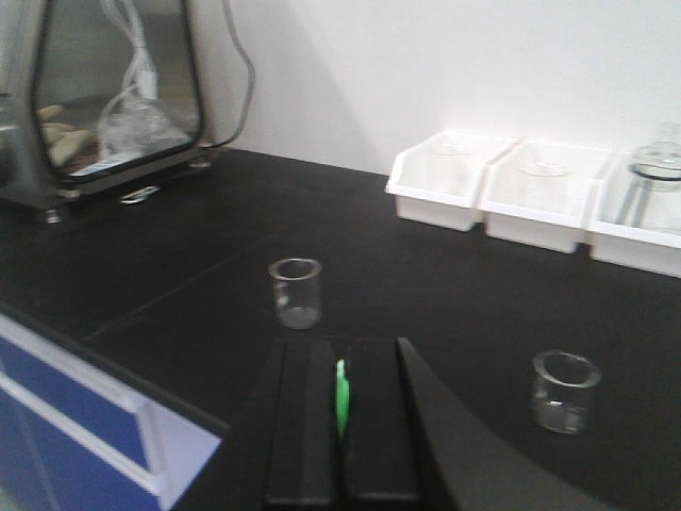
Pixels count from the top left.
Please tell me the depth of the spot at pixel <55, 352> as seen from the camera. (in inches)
28.5 in.
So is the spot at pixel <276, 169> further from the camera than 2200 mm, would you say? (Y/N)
N.
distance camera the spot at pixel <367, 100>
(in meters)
1.121 m.
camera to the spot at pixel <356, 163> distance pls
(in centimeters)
119.3 cm.
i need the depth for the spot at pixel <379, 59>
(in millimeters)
1071 mm.
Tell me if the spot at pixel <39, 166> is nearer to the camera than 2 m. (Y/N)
Y.
